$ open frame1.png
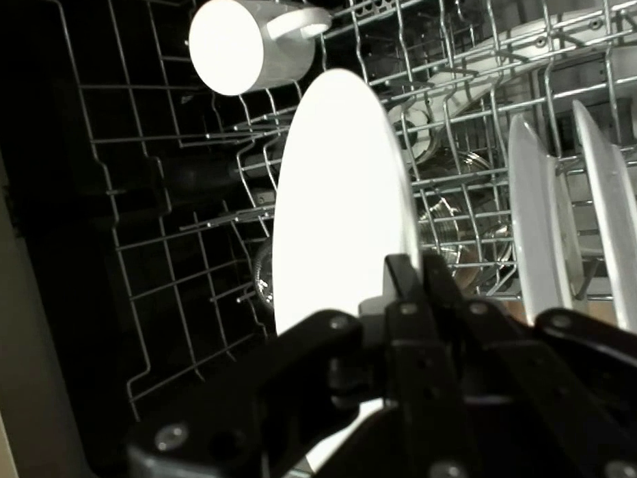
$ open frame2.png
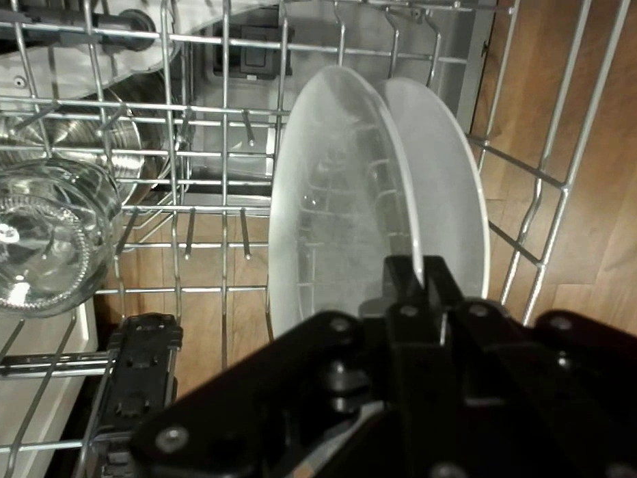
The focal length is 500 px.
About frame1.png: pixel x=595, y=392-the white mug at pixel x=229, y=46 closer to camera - Pixel x=595, y=392.
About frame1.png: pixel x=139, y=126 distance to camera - 22.4 in.
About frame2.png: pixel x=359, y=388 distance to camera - 4.8 in.
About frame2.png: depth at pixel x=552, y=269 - 49.0 in.
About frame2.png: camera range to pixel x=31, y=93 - 13.8 in.
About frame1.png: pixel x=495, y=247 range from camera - 18.2 in.
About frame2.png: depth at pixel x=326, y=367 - 4.5 in.
